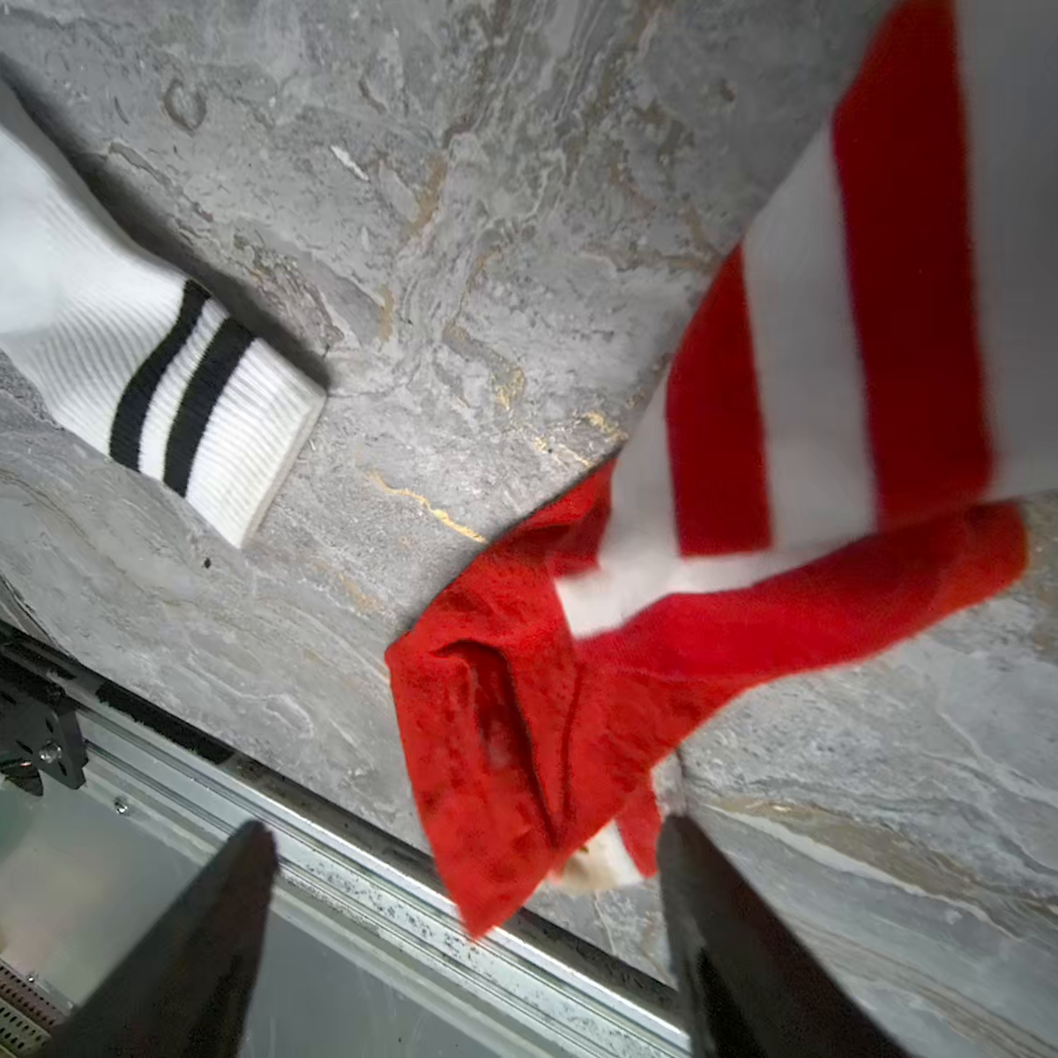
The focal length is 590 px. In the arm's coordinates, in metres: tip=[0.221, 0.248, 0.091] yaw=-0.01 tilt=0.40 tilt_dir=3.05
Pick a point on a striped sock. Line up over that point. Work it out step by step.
Striped sock: pixel (153, 372)
Going straight down, the gripper lands at: (576, 626)
Gap right in the image: about -0.137 m
Gap up in the image: about 0.047 m
Image right, in the arm's axes = (cos(yaw), sin(yaw)) = (cos(-0.01), sin(-0.01)) = (1.000, -0.010)
Image up, in the arm's axes = (-sin(yaw), cos(yaw)) = (0.010, 1.000)
Move = gap right * image right + gap up * image up = -0.137 * (1.000, -0.010) + 0.047 * (0.010, 1.000) = (-0.137, 0.048) m
Goal = tip + move = (0.221, 0.248) + (-0.137, 0.048) = (0.084, 0.296) m
Length of the move = sqrt((-0.137)^2 + 0.048^2) = 0.145 m
Lined up before the move (within 0.02 m)? 0.145 >= 0.02, so no
